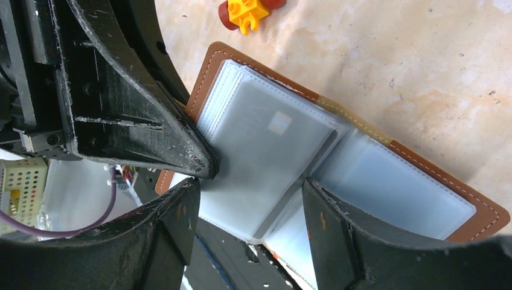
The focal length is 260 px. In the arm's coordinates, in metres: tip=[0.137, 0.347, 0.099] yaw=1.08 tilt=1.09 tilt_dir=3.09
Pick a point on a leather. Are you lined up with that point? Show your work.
Leather: pixel (489, 220)
Spot straight below the gripper: (249, 182)
Gap right in the picture ~ 0.106 m
Gap up in the picture ~ -0.014 m
Picture right, in the arm's axes = (cos(yaw), sin(yaw)) = (cos(1.08), sin(1.08)) = (0.471, 0.882)
Picture up, in the arm's axes = (-sin(yaw), cos(yaw)) = (-0.882, 0.471)
Move = gap right * picture right + gap up * picture up = 0.106 * (0.471, 0.882) + (-0.014) * (-0.882, 0.471) = (0.062, 0.087) m
Target = tip + move = (0.137, 0.347) + (0.062, 0.087) = (0.199, 0.434) m
Length of the move = sqrt(0.062**2 + 0.087**2) = 0.107 m
Lined up (within 0.02 m)? 0.107 >= 0.02, so no
